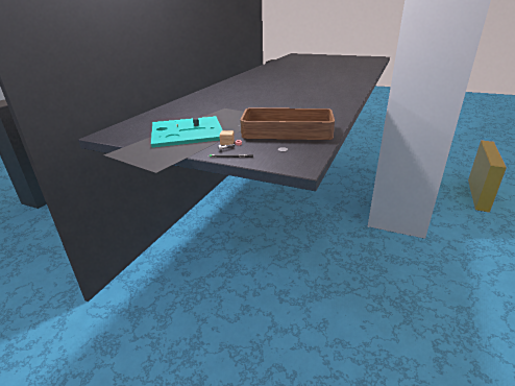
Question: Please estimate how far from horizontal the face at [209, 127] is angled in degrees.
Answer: 1°

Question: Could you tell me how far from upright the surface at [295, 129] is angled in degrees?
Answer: 0°

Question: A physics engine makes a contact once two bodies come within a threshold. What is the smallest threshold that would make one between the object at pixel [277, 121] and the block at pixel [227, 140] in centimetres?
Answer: 3.4 centimetres

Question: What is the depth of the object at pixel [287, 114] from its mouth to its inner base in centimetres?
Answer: 4.6 centimetres

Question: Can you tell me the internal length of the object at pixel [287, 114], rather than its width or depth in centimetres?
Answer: 25.7 centimetres

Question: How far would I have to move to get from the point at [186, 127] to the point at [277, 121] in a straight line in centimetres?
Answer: 29.1 centimetres

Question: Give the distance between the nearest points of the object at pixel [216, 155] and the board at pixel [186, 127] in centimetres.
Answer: 10.8 centimetres

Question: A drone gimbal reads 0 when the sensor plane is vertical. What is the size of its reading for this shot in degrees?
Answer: 30°

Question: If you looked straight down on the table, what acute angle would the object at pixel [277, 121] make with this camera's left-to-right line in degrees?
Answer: 6°

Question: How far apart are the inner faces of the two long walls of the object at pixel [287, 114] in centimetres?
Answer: 12.6 centimetres

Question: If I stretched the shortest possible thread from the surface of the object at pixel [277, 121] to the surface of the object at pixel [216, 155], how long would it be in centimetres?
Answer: 12.7 centimetres

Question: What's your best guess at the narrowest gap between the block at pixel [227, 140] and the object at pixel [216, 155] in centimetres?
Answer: 7.4 centimetres

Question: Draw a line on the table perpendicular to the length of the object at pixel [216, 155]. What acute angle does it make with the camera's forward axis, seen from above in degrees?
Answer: 4°

